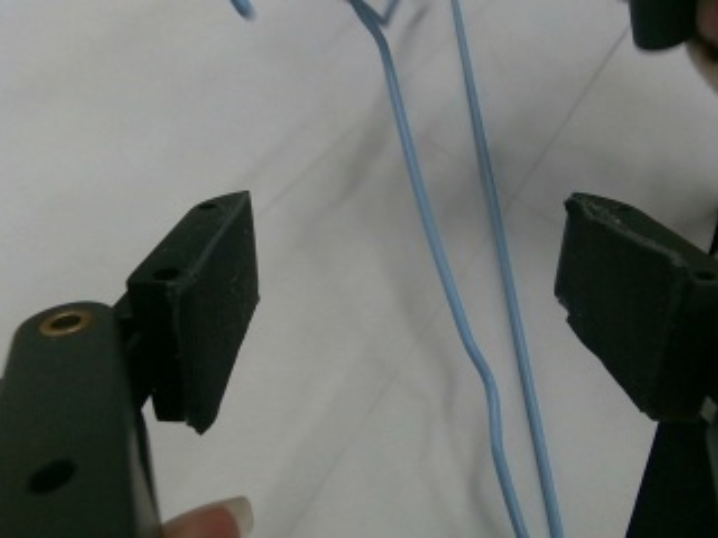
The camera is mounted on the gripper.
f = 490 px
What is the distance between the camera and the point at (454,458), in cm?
18.9
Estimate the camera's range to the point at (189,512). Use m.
0.154
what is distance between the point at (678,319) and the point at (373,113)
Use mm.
225
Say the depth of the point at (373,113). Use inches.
10.8
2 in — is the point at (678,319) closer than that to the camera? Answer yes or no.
no
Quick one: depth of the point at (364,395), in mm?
195
